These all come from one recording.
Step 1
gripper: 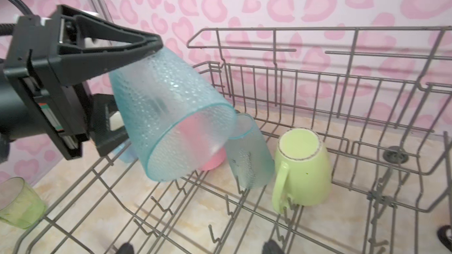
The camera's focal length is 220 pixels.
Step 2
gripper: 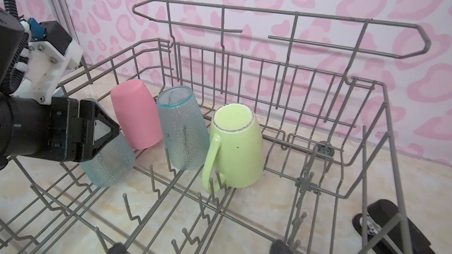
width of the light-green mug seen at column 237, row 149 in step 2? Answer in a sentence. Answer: The real width of the light-green mug seen at column 237, row 149 in step 2 is roughly 79 mm.
